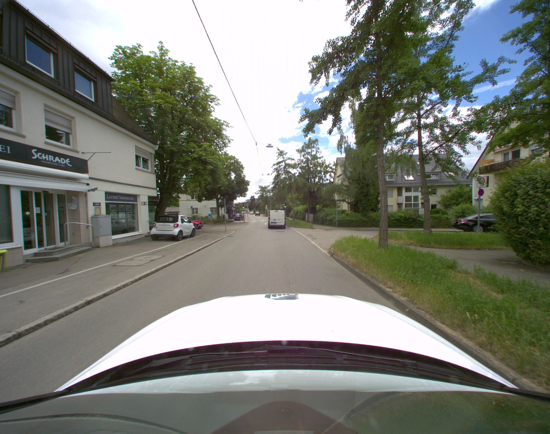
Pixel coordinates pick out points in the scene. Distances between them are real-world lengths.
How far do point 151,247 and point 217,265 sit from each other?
5239 millimetres

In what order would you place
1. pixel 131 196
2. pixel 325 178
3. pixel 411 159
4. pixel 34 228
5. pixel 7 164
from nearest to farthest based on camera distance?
pixel 7 164 → pixel 34 228 → pixel 411 159 → pixel 131 196 → pixel 325 178

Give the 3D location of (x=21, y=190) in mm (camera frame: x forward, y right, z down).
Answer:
(6852, -8557, -843)

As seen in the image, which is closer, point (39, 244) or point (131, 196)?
point (39, 244)

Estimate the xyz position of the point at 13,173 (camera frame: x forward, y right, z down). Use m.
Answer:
(6.52, -8.43, -1.34)

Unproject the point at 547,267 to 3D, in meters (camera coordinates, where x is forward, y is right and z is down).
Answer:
(5.05, 6.60, 1.25)

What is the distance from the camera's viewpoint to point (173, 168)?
17.5 m

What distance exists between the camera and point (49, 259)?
23.4 feet

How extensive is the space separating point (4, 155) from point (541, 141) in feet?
73.4

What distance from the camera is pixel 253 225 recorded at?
26.5m

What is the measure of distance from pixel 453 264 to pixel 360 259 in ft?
7.18

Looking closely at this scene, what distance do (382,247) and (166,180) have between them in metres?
18.3

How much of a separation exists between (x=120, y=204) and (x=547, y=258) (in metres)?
20.0

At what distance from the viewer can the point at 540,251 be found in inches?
193

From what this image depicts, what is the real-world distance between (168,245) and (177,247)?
85cm

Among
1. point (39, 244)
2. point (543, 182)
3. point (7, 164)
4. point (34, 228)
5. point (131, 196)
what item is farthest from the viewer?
point (131, 196)

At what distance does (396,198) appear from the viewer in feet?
115

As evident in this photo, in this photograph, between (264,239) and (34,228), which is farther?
(264,239)

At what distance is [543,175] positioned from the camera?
15.7 ft

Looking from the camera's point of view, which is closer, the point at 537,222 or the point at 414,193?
the point at 537,222

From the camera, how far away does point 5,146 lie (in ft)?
21.2

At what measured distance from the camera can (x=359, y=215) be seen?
70.4ft

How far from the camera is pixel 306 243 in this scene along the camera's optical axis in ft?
35.4
